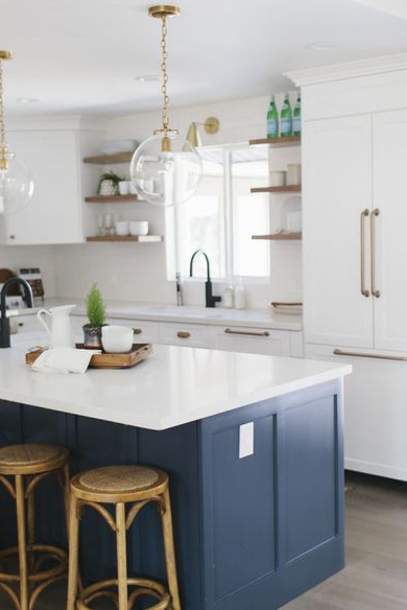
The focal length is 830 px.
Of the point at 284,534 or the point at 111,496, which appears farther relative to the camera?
the point at 284,534

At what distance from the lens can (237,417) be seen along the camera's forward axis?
3.16 metres

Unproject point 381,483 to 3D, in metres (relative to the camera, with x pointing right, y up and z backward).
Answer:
(1.06, -1.06, -5.01)

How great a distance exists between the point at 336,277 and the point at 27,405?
6.79ft

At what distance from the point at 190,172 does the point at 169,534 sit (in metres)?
1.47

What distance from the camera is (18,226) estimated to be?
6692 mm

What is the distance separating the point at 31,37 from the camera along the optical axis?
3.90m

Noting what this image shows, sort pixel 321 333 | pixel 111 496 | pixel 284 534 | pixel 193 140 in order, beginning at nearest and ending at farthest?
pixel 111 496, pixel 284 534, pixel 193 140, pixel 321 333

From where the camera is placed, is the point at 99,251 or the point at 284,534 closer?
the point at 284,534

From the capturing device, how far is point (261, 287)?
609 cm

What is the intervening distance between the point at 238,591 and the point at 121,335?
48.5 inches

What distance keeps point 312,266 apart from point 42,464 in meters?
2.39

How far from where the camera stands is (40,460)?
325 cm

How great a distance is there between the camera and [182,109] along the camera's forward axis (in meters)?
6.39

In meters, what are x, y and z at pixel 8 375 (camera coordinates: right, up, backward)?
(-0.84, -0.31, -3.59)

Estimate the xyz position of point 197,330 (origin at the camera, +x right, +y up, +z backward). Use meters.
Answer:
(-0.04, -0.17, -5.71)

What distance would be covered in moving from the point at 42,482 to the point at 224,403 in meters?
1.15

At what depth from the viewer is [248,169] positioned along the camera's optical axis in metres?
6.20

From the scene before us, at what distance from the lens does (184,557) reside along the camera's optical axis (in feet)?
10.3

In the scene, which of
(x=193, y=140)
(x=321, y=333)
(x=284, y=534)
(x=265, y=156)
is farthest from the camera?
(x=265, y=156)

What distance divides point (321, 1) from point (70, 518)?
2278 mm

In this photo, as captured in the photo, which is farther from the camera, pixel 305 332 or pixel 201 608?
pixel 305 332

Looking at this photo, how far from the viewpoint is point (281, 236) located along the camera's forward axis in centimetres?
554
